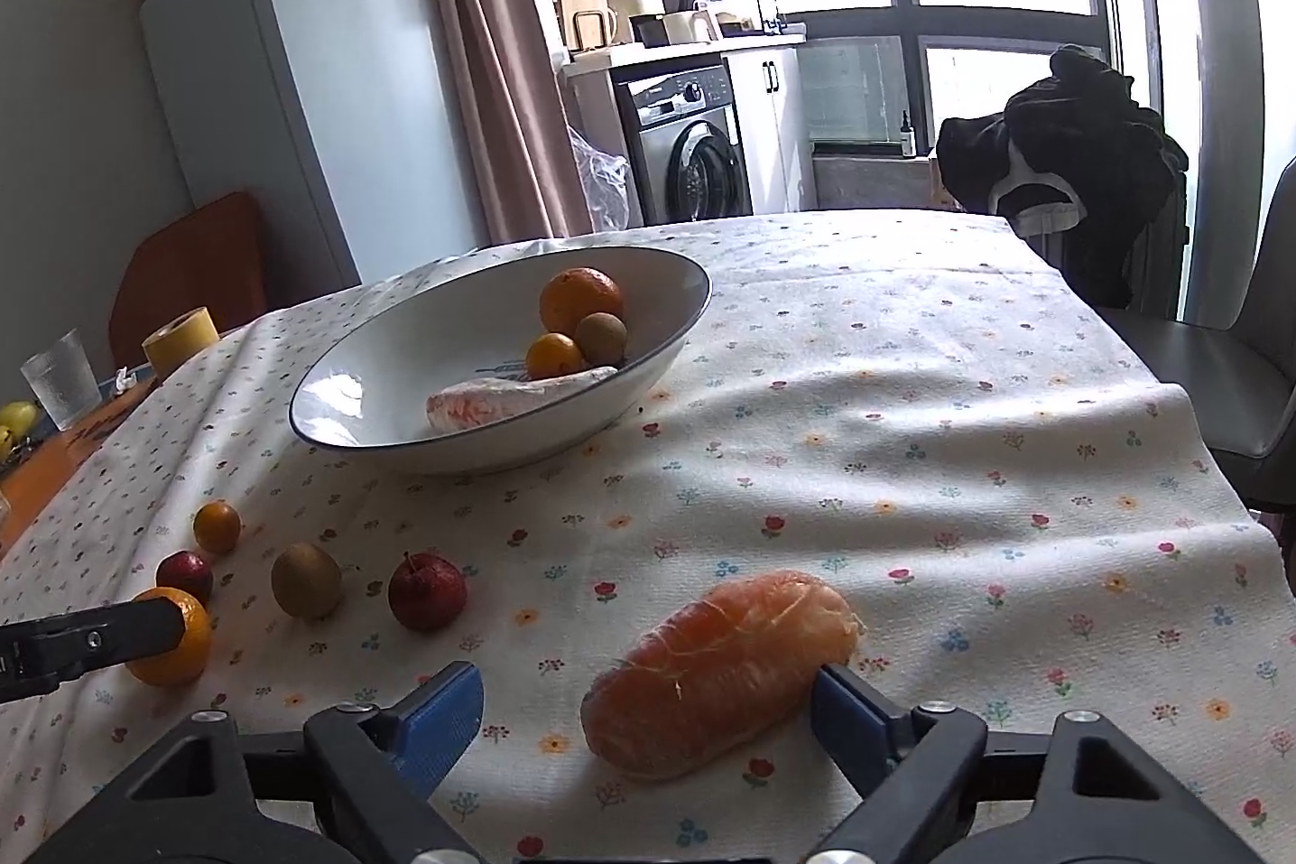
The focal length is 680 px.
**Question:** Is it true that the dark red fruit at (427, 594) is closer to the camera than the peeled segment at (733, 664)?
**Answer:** no

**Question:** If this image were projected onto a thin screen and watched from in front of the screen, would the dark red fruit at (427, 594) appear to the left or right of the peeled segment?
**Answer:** left

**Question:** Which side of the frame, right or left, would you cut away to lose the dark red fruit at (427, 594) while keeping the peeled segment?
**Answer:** left

